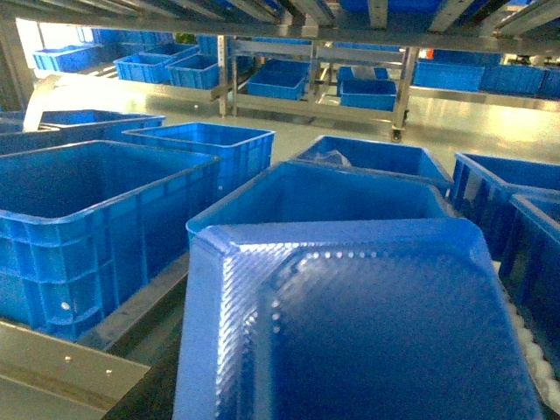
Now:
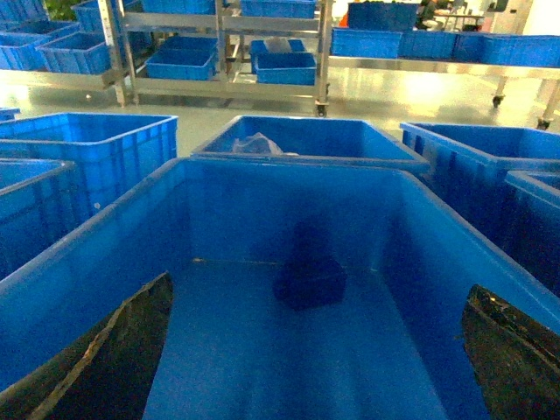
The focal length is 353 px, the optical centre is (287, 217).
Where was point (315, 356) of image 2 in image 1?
hidden
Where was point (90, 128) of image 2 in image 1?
[211, 134]
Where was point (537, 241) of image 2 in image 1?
[522, 243]
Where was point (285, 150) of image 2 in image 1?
[353, 163]
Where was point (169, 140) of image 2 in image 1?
[267, 148]
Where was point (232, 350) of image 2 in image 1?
hidden
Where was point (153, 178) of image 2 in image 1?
[267, 171]
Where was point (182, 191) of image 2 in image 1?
[281, 182]
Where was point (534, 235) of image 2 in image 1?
[521, 240]
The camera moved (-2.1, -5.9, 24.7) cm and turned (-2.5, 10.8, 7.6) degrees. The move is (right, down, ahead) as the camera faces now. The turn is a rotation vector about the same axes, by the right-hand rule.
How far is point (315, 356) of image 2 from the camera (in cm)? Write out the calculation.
In image 1: hidden, so can't triangulate
Depth by eye ≈ 37.8 cm
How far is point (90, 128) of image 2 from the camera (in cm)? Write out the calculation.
In image 1: (211, 134)
Lens distortion: small
Without the rotation = (211, 134) rotated by (2.5, -10.8, -7.6) degrees = (124, 128)
Shift in x = 124 − 90 = 34 px
Pixels from centre = 124 − 287 = -163 px
Depth = (focal length × move right − pixels from centre × move ahead) ÷ shift = (353 × (-2.1) − (-163) × 24.7) ÷ 34 = (-741.3 − (-4026.1)) ÷ 34 = 3284.8 ÷ 34 = 96.6 cm
